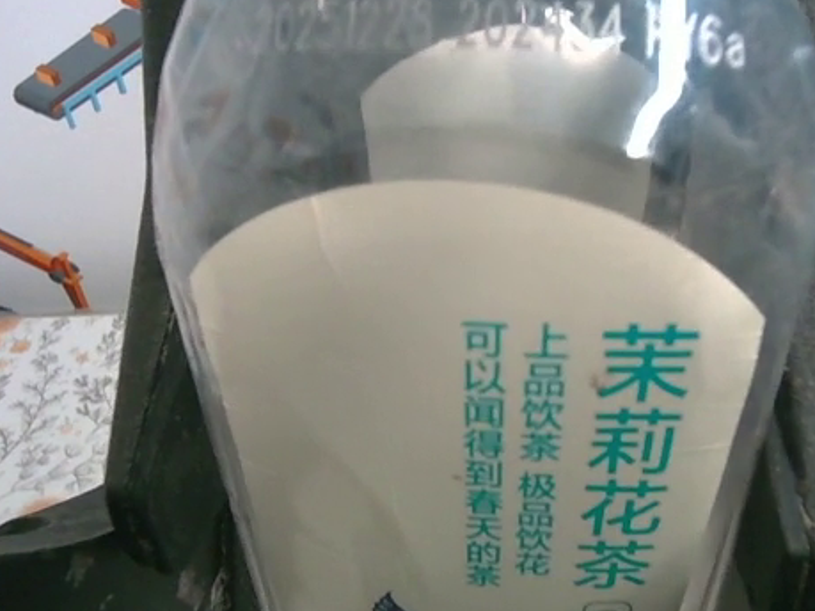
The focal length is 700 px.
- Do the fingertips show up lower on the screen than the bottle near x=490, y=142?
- yes
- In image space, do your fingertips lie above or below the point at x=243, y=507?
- above
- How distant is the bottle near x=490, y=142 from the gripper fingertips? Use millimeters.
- 99 mm
